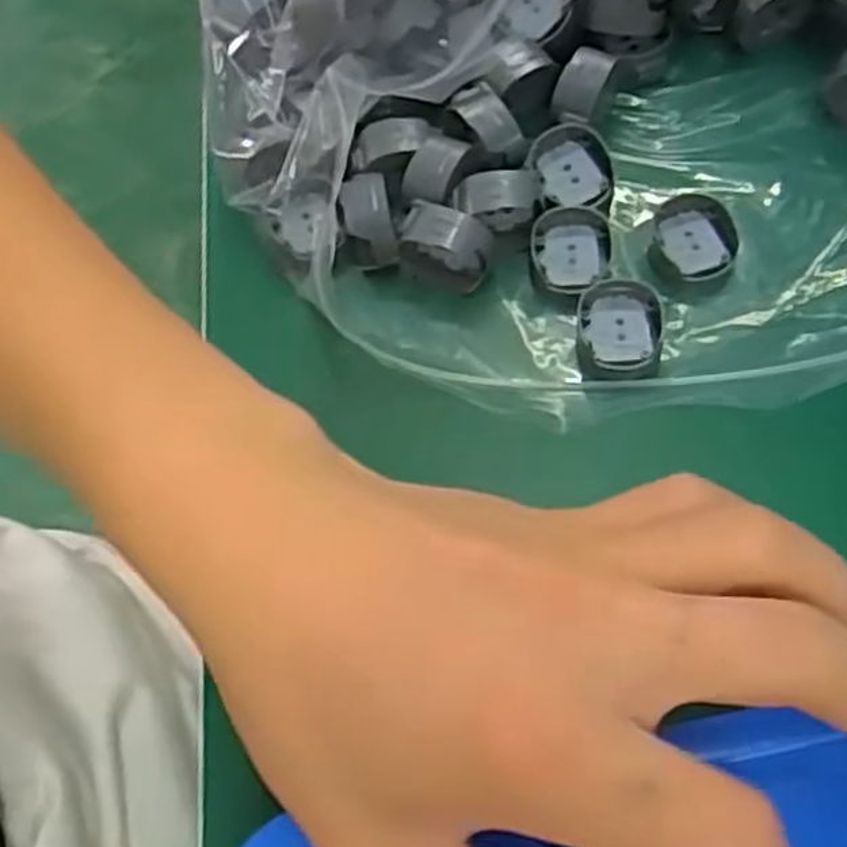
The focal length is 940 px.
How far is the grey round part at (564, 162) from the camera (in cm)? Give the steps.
Opposite edges: (569, 121), (569, 207)
Real span ≈ 2.7 cm
Span in the image = 207 − 121 = 86 px
Distance = focal length × real span ÷ span in the image = 940 × 2.7 ÷ 86 = 29.5 cm
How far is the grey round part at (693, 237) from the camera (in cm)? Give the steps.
Opposite edges: (693, 193), (693, 294)
Real span ≈ 3.1 cm
Span in the image = 294 − 193 = 101 px
Distance = focal length × real span ÷ span in the image = 940 × 3.1 ÷ 101 = 28.9 cm
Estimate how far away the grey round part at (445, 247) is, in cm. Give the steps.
Opposite edges: (400, 230), (490, 264)
Real span ≈ 2.9 cm
Span in the image = √((490 − 400)² + (264 − 230)²) = 96 px
Distance = focal length × real span ÷ span in the image = 940 × 2.9 ÷ 96 = 28.4 cm
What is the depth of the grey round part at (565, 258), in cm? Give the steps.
Opposite edges: (567, 207), (567, 299)
Real span ≈ 2.8 cm
Span in the image = 299 − 207 = 92 px
Distance = focal length × real span ÷ span in the image = 940 × 2.8 ÷ 92 = 28.6 cm
